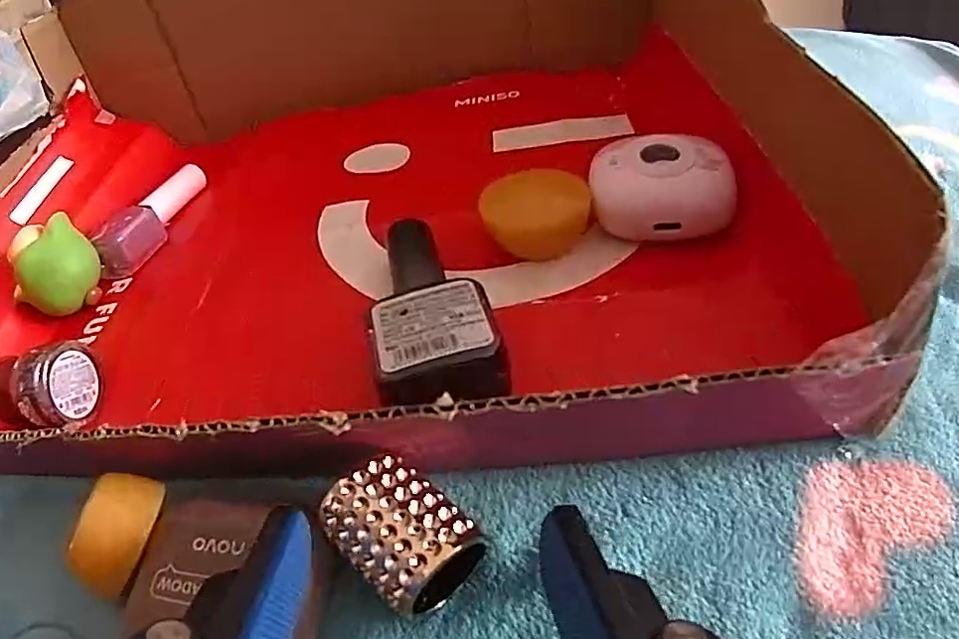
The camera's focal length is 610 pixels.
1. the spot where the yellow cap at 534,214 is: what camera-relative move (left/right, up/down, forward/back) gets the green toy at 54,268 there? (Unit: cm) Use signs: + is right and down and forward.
[19.9, -0.5, -4.5]
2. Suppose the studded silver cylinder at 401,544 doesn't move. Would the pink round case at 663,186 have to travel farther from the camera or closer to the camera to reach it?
closer
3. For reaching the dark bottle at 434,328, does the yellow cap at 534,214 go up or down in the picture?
down
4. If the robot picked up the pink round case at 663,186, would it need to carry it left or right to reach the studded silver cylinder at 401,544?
left
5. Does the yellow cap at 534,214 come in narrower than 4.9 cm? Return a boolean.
True
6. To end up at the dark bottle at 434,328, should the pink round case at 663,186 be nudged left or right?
left
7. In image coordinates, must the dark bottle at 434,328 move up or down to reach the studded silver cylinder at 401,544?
down
